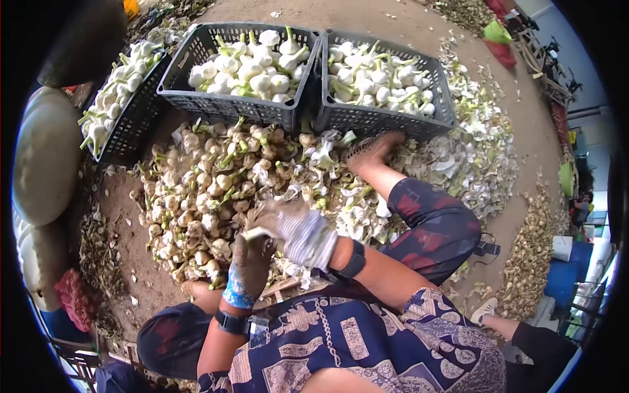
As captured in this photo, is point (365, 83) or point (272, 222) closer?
point (272, 222)

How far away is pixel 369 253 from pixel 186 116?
0.734 m

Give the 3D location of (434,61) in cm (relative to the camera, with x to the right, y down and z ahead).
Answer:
(42.1, -49.5, 50.3)

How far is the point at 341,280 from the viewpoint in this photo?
32.4cm

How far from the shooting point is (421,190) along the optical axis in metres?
0.446

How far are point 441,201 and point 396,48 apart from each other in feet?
1.703

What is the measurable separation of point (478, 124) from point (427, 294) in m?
0.705

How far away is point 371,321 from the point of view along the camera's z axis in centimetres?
24.4

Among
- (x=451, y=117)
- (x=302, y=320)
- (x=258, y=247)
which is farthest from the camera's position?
(x=451, y=117)

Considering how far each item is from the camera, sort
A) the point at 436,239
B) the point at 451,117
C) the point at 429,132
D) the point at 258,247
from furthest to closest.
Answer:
1. the point at 429,132
2. the point at 451,117
3. the point at 436,239
4. the point at 258,247

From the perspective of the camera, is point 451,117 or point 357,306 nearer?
point 357,306

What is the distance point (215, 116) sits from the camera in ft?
1.914

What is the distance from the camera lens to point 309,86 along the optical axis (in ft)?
2.088

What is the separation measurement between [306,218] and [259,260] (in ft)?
0.366

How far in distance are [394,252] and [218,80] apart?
0.646m

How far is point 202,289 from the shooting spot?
55.2cm

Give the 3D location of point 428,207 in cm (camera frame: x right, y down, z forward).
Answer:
(25.7, 2.0, 41.7)

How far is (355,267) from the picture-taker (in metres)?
0.299

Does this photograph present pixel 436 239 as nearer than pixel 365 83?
Yes

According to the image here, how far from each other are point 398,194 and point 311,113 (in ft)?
1.335

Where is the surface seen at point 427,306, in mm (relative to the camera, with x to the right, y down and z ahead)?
(169, 165, 244)

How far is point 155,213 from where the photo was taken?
1.675 ft

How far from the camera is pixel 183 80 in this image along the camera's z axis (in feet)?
1.530
